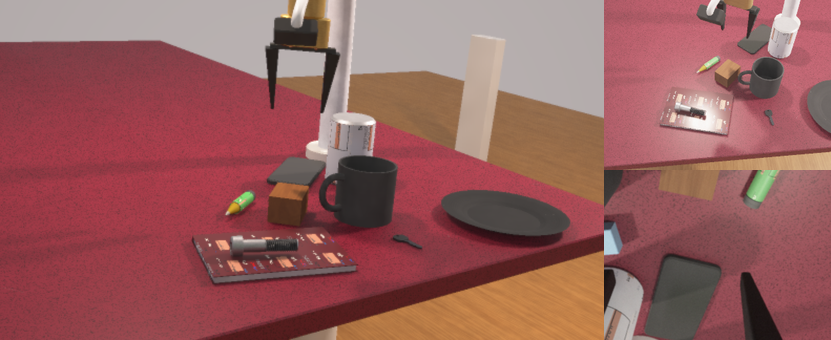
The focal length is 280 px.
Input: Looking at this photo, would you say the spot at pixel (689, 250) is nearer to the camera than the can located at (612, 329)?
Output: nope
Input: I'd like the distance from the camera to the phone located at (681, 298). [inches]
Output: around 13.7 inches
Input: camera to the spot at pixel (826, 253) distance pls
[inches]
Output: around 12.7 inches
Input: Looking at this photo, what's the depth of the spot at pixel (736, 269), in inches?
Output: around 13.1 inches
Input: i need the depth for the spot at pixel (662, 286)
[inches]
Output: around 13.2 inches
Input: Need the farther of the spot at pixel (786, 278) and the spot at pixel (808, 335) from the camera.
Output: the spot at pixel (808, 335)
